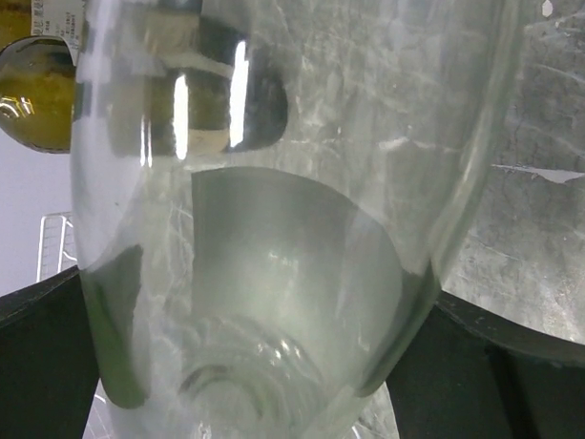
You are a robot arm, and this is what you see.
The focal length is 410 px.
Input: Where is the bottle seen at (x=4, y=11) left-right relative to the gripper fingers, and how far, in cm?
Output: left by 18.4 centimetres
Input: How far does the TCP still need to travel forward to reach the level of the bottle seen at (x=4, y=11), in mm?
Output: around 217 millimetres
